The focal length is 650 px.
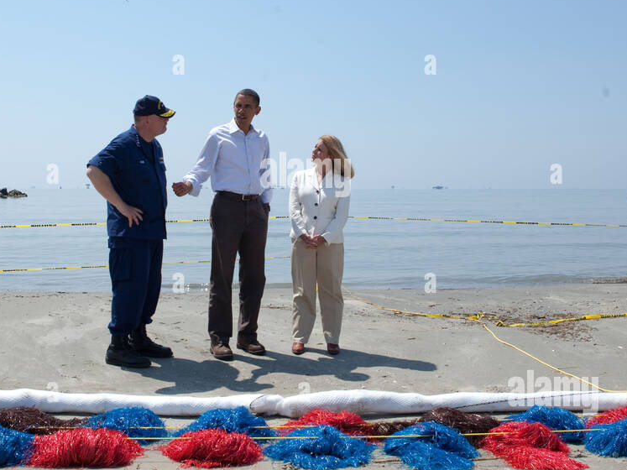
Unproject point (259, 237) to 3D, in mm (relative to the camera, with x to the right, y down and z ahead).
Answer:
(-436, 16, 5244)

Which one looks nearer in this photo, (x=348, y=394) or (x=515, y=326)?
(x=348, y=394)

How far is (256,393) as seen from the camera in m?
4.31

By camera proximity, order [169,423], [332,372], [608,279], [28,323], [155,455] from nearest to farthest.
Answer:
[155,455] < [169,423] < [332,372] < [28,323] < [608,279]

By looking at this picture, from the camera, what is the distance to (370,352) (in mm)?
5522

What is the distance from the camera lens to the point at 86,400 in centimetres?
382

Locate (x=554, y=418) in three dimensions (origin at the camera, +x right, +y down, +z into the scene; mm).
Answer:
(1315, 1000, 3594)

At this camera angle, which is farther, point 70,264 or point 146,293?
point 70,264

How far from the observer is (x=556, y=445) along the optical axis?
325 centimetres

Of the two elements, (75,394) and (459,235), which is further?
(459,235)

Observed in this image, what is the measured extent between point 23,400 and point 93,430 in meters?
0.92

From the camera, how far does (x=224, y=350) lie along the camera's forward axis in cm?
511

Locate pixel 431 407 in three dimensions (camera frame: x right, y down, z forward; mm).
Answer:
(698, 1025, 3904)

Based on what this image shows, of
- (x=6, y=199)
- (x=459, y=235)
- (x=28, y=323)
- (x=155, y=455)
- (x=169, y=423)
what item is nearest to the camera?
(x=155, y=455)

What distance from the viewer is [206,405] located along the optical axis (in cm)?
384

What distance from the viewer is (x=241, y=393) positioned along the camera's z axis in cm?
430

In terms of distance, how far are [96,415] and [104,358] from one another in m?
1.41

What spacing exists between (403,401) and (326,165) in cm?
225

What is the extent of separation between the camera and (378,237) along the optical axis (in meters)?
23.5

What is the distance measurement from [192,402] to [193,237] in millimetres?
19742

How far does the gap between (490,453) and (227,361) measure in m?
2.40

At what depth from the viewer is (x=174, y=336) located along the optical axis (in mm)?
5740

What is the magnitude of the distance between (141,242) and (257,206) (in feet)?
3.18
